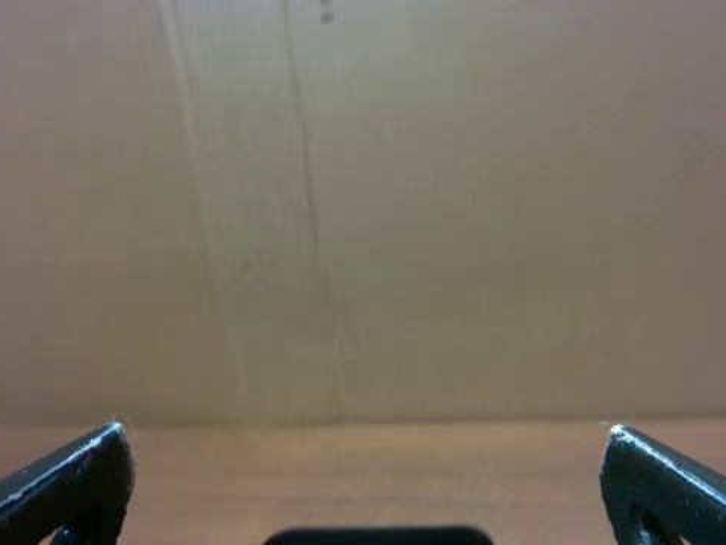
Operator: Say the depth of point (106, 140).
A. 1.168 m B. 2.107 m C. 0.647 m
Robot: C
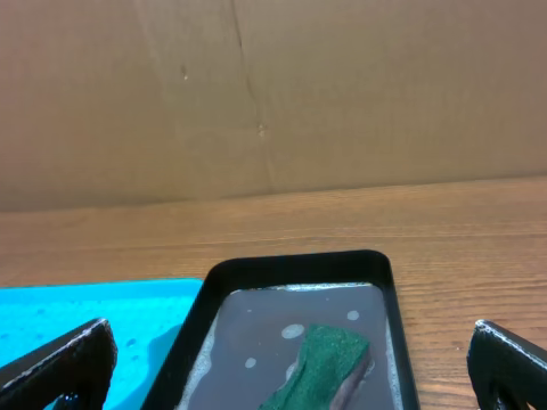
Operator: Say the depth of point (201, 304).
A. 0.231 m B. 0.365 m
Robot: B
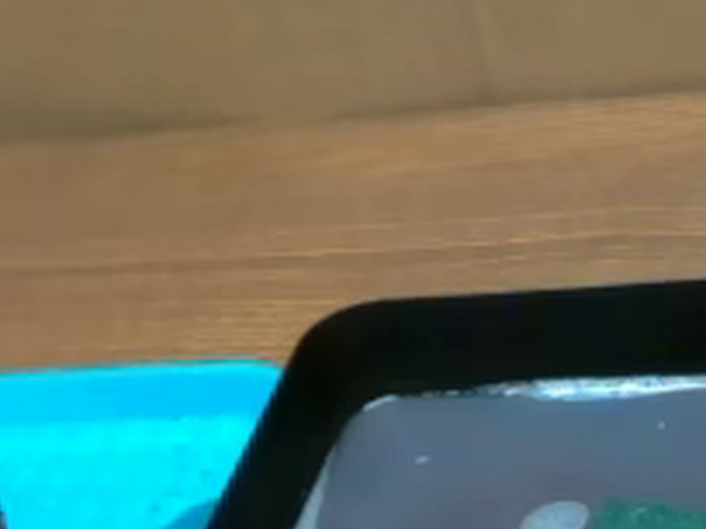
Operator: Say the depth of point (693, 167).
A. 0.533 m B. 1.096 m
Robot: A
